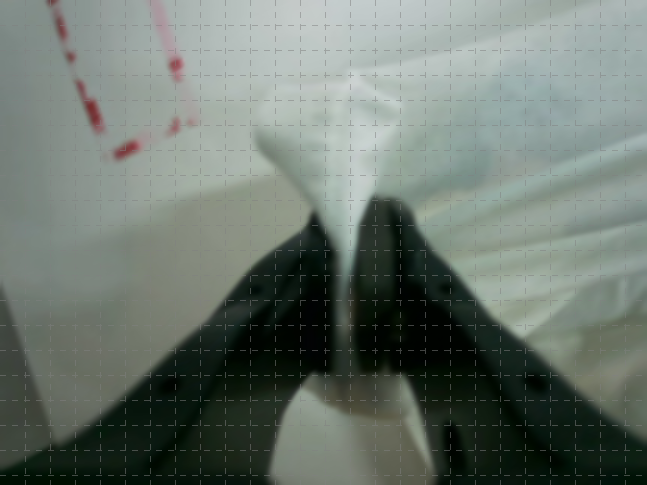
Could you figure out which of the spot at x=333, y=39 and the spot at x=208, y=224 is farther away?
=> The spot at x=208, y=224
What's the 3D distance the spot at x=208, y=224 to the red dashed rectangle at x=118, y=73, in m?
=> 0.122 m
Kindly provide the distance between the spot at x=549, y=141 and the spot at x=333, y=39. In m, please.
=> 0.129 m
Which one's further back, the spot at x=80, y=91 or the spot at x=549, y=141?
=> The spot at x=80, y=91
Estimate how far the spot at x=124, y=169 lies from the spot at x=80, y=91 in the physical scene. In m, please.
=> 0.066 m
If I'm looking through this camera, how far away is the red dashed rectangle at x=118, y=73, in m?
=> 0.286 m
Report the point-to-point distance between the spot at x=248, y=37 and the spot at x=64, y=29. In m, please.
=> 0.150 m
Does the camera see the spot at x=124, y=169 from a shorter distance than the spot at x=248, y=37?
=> No
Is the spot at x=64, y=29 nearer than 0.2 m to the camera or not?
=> No
